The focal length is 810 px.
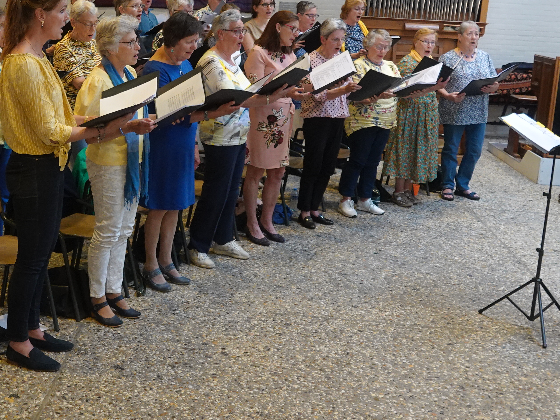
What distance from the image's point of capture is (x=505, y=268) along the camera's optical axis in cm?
567

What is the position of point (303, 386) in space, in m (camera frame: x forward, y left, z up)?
(3.79, -0.10, -0.80)

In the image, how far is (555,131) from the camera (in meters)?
8.56

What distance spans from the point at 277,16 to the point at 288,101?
594 mm

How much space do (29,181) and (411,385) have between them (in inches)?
78.0

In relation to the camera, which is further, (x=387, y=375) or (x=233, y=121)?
(x=233, y=121)

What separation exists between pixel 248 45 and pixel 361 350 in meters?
2.99

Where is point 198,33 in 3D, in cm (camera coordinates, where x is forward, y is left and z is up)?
(428, 43, 94)

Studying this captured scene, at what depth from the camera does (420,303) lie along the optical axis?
4.96m

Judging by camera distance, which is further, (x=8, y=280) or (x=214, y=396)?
(x=8, y=280)

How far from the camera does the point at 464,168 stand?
756 cm

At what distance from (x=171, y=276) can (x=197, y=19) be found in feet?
5.11

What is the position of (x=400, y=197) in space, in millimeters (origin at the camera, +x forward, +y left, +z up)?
(7142, -1004, 119)

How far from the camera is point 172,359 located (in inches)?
153

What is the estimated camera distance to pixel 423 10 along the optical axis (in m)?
9.83

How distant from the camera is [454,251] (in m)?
5.98

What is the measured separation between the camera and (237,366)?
3.91m

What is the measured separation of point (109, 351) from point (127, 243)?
2.36 feet

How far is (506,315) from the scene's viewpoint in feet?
16.0

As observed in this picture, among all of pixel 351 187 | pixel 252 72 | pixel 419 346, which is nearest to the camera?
pixel 419 346

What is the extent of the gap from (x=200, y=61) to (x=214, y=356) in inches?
68.4

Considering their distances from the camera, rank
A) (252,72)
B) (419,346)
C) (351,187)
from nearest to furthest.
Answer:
(419,346)
(252,72)
(351,187)

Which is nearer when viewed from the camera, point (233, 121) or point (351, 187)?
point (233, 121)
